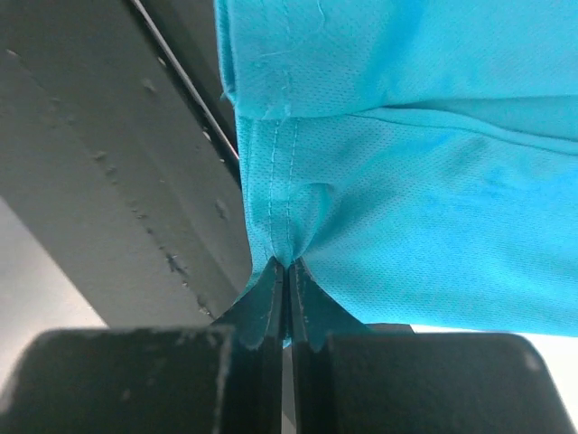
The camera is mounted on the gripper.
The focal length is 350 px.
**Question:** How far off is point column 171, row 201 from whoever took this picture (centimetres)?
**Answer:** It's about 19 centimetres away.

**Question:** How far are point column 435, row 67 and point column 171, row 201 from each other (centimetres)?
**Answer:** Approximately 14 centimetres.

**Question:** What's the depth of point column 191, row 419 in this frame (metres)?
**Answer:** Roughly 0.03 metres.

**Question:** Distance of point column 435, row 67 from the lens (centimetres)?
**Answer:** Maybe 15 centimetres.

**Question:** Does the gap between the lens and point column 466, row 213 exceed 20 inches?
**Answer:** no

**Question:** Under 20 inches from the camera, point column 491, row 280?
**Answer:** yes

